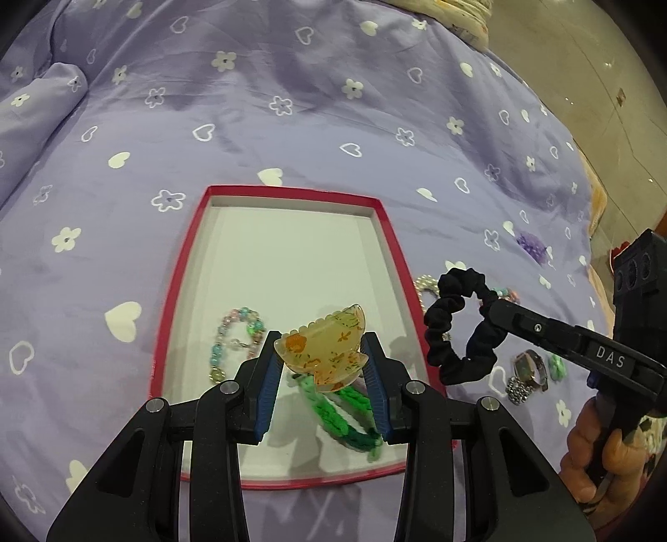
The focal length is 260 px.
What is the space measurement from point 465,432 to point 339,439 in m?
0.12

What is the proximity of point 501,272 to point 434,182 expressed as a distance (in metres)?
0.20

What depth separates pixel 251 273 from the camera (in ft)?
0.77

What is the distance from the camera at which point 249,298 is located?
0.719 ft

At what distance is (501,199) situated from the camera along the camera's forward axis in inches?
18.64

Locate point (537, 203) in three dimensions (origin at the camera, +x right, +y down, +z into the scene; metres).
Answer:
(0.588, -0.193, 0.497)

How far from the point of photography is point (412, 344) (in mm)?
220

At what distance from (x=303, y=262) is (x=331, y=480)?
196 millimetres

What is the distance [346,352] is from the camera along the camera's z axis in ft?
0.34

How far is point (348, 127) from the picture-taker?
0.41 m

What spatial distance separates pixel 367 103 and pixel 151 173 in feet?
1.29

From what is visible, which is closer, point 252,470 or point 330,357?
point 330,357

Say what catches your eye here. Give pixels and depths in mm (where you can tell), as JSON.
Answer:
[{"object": "pastel bead bracelet", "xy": [234, 333]}, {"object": "red box", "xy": [391, 233], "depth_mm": 274}, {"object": "green braided band", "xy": [345, 412]}]

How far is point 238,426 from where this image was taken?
0.07 metres

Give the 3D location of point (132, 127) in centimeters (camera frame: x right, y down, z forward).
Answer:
(-31.8, -24.7, 29.1)

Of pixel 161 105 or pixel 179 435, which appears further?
pixel 161 105

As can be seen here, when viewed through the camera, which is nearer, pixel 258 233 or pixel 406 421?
pixel 406 421

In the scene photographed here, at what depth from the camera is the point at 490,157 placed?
459 mm
